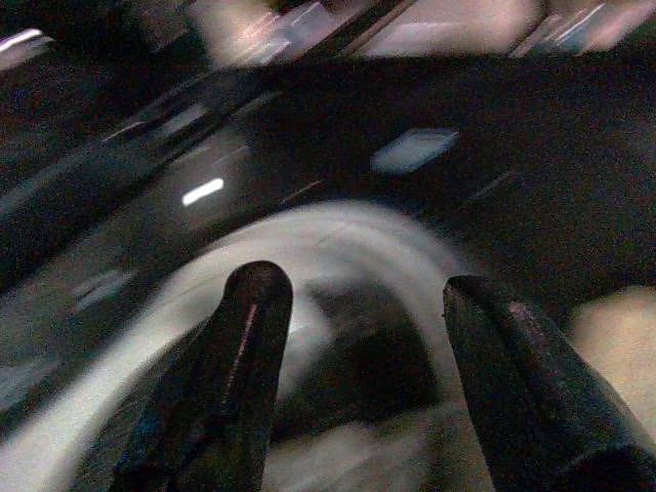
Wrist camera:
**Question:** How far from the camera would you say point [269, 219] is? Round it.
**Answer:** approx. 0.41 meters

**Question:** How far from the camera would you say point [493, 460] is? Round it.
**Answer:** approx. 0.07 meters

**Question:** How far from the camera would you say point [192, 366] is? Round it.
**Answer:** approx. 0.07 meters

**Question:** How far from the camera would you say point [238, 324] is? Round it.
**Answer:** approx. 0.08 meters

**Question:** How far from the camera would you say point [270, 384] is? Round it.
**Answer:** approx. 0.08 meters

